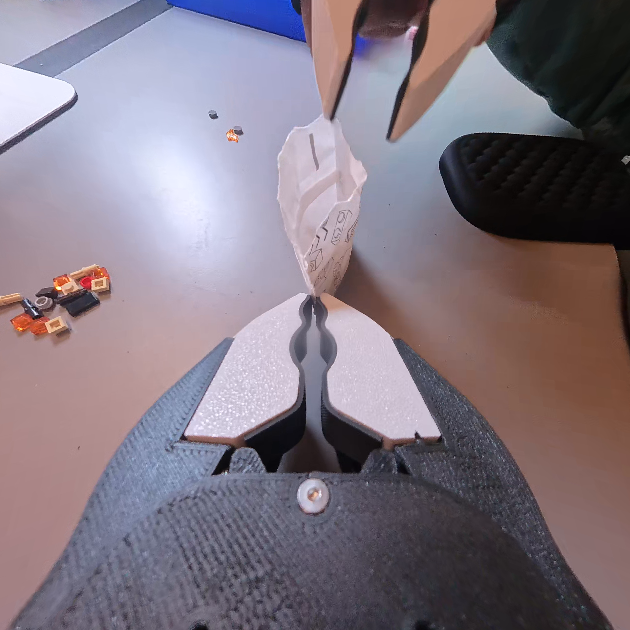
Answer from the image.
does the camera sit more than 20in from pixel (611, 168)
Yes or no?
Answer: no
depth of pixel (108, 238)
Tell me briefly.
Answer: Roughly 7.4in from the viewpoint.
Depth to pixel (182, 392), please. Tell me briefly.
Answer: That's 2.9in.
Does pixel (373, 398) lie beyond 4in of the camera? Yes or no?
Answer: no
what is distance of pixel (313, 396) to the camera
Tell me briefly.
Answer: I'd estimate 6.0in.
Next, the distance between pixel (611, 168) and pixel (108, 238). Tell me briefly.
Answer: roughly 17.2in
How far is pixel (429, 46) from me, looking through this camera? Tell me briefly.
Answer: Approximately 4.3in.
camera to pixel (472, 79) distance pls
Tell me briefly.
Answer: Depth: 13.9in.
